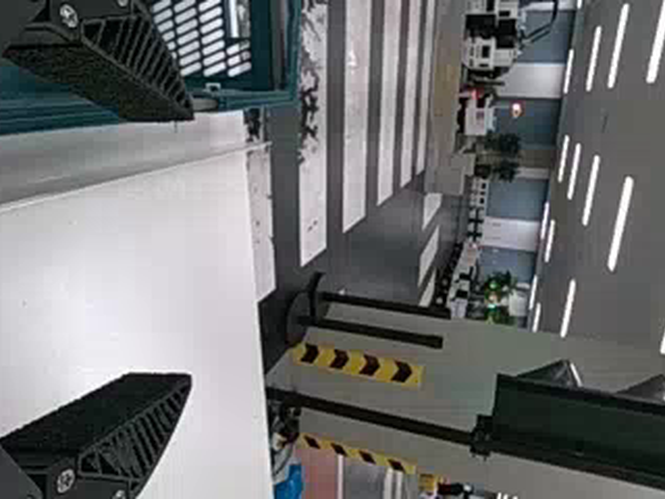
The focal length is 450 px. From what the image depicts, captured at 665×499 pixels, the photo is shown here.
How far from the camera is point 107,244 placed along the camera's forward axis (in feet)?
1.431

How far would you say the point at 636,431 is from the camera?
59.08 inches

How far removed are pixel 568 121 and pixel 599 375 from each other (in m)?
10.668

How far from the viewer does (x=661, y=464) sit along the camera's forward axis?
1.470 metres

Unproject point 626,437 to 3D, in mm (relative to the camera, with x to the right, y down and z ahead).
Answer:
(1031, 661, 1509)

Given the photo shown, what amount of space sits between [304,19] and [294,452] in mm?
2593

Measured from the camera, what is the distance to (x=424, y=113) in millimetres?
5942

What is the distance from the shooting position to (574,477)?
2345mm

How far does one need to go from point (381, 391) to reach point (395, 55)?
306.5cm

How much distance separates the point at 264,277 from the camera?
92.20 inches

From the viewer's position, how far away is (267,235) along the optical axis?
7.541 ft

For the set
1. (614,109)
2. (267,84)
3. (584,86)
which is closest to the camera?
(267,84)

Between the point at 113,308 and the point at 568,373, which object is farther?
the point at 568,373

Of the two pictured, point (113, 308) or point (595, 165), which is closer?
point (113, 308)

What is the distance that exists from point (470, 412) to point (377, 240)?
2.171 metres

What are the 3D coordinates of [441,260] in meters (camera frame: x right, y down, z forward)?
(2.469, 0.258, 10.042)

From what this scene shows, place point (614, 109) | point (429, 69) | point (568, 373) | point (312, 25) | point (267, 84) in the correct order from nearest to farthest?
point (267, 84) < point (568, 373) < point (312, 25) < point (429, 69) < point (614, 109)

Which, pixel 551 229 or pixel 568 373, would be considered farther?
pixel 551 229

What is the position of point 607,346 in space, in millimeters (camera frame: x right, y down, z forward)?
(1765, 621, 2772)

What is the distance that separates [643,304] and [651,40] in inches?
132.47

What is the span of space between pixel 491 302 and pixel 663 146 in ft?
21.770

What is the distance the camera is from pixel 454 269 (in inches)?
421.61

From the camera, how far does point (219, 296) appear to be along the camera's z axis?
618 millimetres
